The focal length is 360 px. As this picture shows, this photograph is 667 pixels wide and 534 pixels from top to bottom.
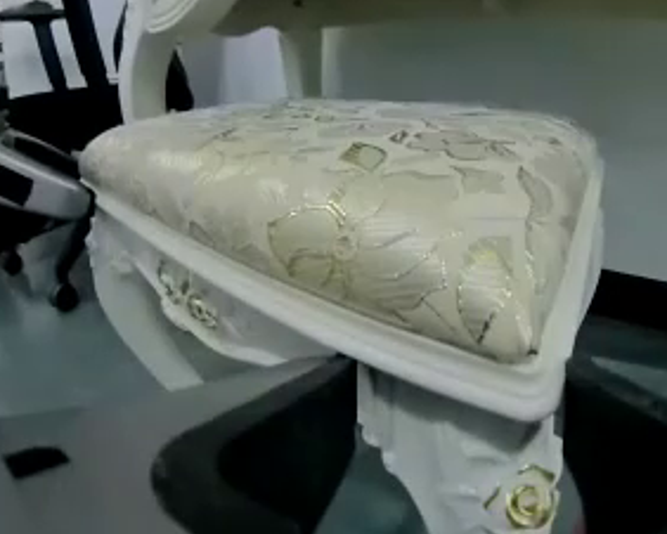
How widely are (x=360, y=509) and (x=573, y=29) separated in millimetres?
723

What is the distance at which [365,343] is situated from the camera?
91mm

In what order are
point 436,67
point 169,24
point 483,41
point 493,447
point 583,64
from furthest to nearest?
point 436,67 → point 483,41 → point 583,64 → point 169,24 → point 493,447

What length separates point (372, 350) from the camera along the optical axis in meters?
0.09

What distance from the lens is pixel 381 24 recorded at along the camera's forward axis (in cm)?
61.1

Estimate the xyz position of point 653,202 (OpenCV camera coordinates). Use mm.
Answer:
(509, -83, 419)

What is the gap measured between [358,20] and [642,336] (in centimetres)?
82.2

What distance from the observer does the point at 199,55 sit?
1070mm

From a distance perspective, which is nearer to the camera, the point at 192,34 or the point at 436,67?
the point at 192,34

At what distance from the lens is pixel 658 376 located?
0.06 metres

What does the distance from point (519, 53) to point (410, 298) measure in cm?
58.3

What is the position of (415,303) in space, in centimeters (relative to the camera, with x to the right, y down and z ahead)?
(1.9, 0.9, 8.5)

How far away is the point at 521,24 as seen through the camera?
0.43 meters

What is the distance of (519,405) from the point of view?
7.0cm

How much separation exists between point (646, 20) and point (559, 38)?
0.15 meters

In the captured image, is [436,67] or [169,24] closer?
[169,24]

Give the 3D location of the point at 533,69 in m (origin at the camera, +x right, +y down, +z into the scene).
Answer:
(0.311, -0.318, 0.456)

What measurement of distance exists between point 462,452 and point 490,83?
61.1 cm

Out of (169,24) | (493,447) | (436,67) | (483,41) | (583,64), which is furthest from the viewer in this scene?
(436,67)

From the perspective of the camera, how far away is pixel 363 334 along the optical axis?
0.09 m

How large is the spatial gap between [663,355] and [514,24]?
651 mm

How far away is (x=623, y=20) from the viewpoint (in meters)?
0.32
